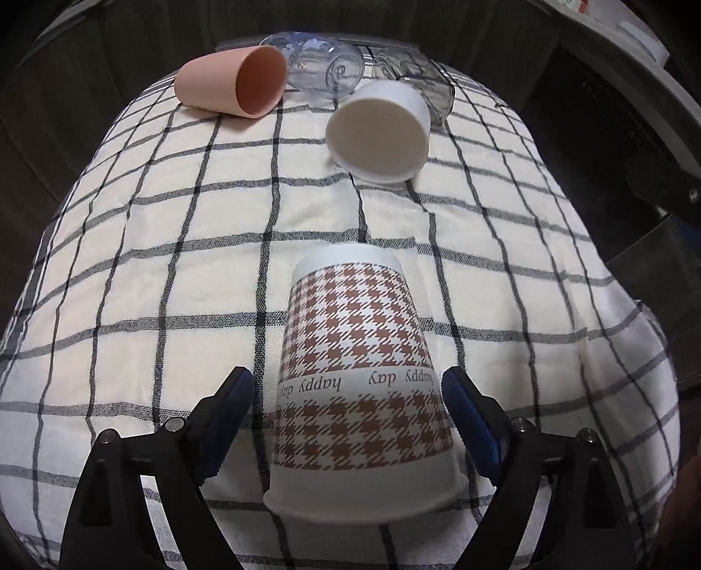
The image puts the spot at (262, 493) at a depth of 10.3 centimeters.
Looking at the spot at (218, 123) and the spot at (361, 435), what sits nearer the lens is the spot at (361, 435).
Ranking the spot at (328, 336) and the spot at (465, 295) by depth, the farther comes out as the spot at (465, 295).
